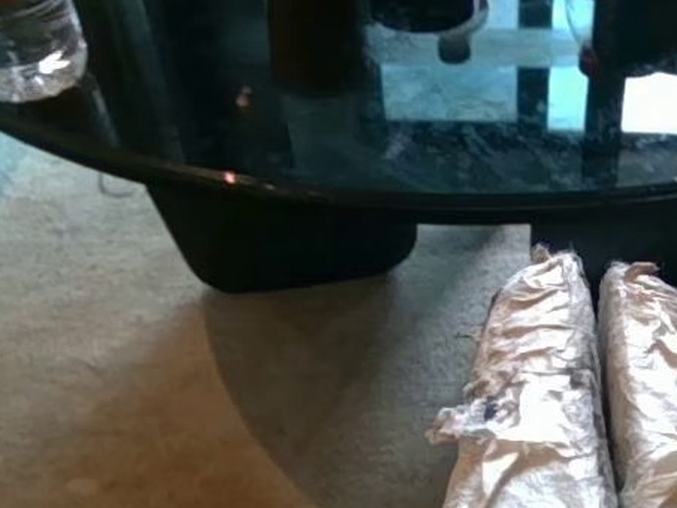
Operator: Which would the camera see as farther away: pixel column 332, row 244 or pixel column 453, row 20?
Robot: pixel column 332, row 244
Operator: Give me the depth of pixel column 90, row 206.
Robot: 124.2 cm
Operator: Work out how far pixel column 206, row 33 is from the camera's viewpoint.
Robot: 62.2 cm
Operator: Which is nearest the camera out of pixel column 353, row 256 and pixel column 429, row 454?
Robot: pixel column 429, row 454
